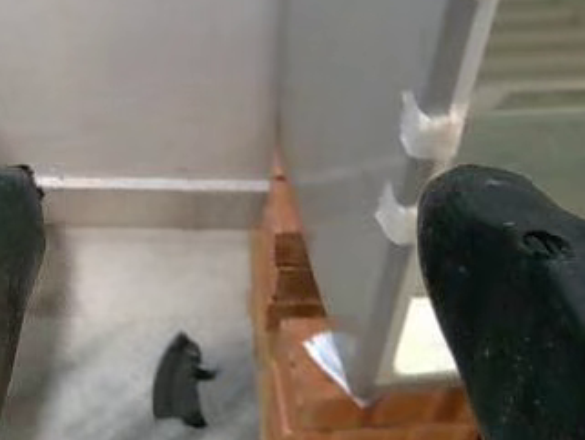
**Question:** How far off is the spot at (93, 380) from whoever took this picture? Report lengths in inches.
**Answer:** 38

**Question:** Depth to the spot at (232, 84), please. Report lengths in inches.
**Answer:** 39

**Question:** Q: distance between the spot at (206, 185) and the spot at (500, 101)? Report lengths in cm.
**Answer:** 57

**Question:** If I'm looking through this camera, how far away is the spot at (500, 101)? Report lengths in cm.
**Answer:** 61

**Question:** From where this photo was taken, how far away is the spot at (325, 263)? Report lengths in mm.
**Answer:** 795

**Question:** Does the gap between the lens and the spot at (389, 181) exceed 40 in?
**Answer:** nope

